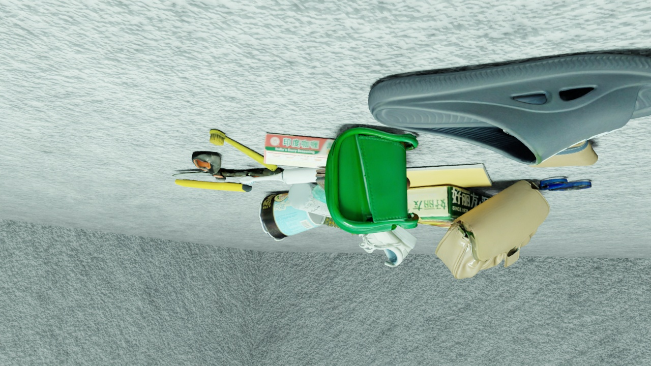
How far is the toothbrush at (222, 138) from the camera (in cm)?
71.0
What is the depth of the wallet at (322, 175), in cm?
69.8
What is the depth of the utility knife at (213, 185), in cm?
88.4
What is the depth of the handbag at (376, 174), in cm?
59.5
